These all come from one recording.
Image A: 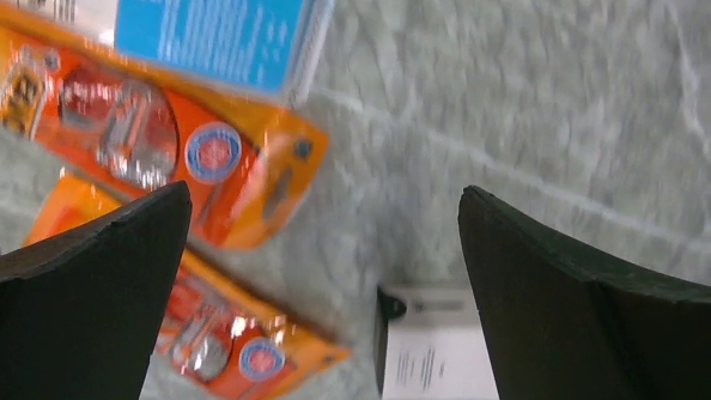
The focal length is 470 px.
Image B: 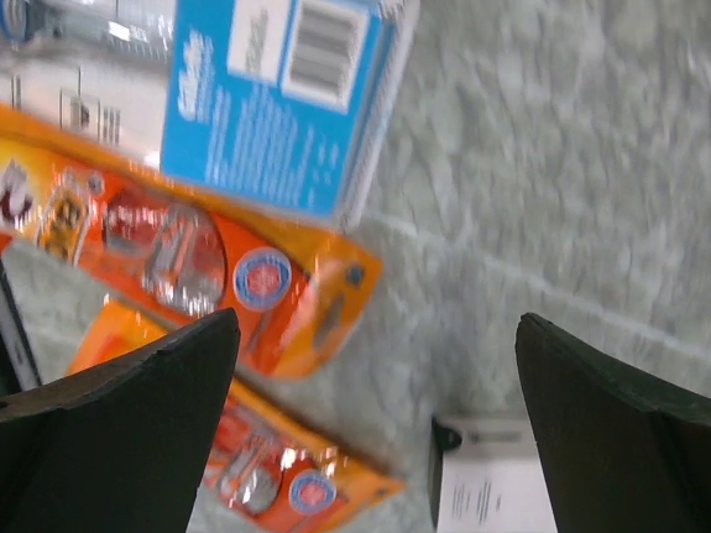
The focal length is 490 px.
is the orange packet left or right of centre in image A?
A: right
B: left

B

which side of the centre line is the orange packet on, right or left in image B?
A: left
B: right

A

